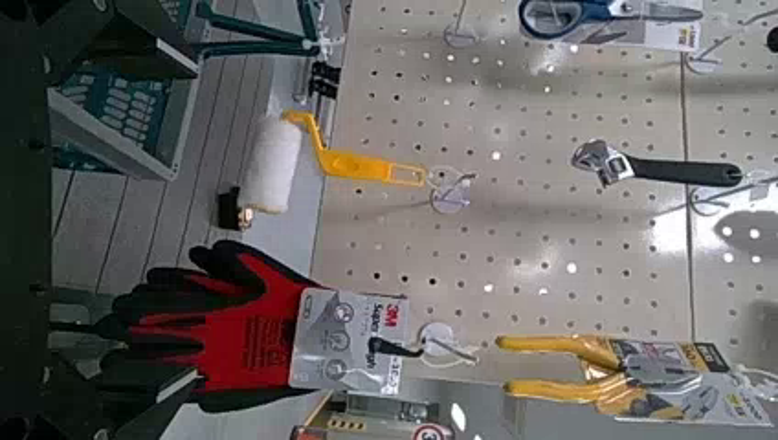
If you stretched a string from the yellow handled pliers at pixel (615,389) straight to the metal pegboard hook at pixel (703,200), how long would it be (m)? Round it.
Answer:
0.26 m.
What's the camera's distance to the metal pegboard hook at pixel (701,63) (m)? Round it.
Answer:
0.46 m.
